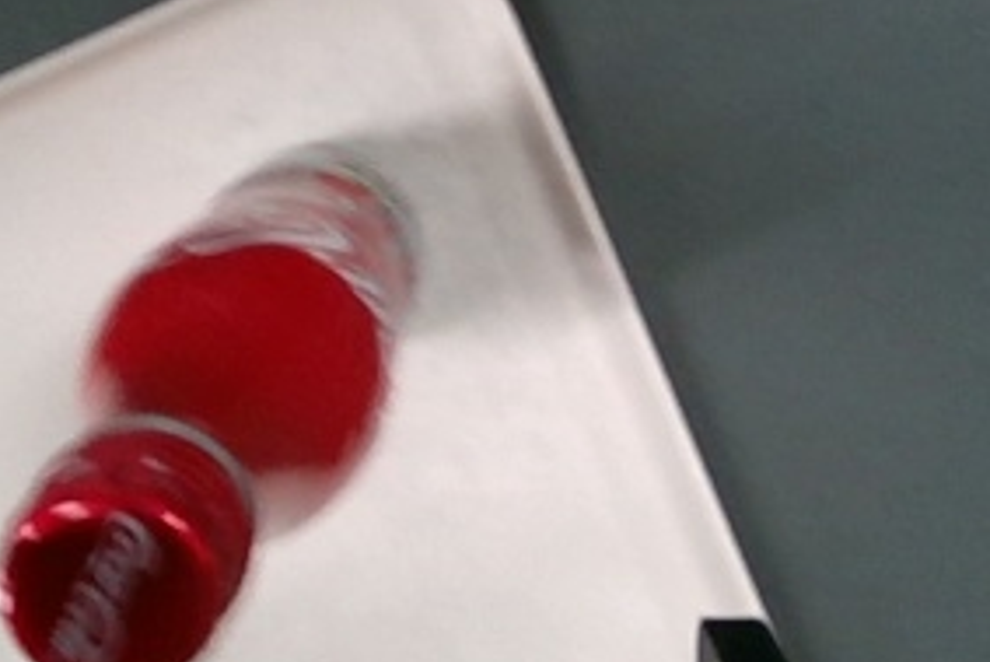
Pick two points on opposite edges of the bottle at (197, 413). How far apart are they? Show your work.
True span ≈ 4.6 cm
Edges: (96, 329), (310, 509)
Span in the image = sqrt((310 - 96)^2 + (509 - 329)^2) = 280 px
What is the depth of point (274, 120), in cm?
32.7
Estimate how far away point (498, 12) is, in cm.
31.9
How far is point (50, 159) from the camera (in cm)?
33.2
